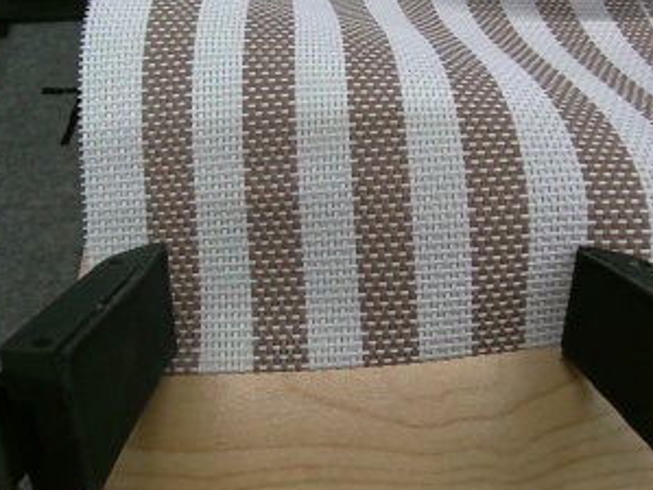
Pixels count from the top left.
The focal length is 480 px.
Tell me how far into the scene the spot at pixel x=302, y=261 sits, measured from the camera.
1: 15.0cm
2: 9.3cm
2
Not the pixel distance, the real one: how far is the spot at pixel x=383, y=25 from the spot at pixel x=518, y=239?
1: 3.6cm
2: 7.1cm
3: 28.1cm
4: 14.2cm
2
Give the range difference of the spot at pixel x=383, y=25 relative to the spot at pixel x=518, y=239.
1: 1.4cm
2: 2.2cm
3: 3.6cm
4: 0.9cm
3
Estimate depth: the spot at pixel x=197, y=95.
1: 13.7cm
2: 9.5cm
2
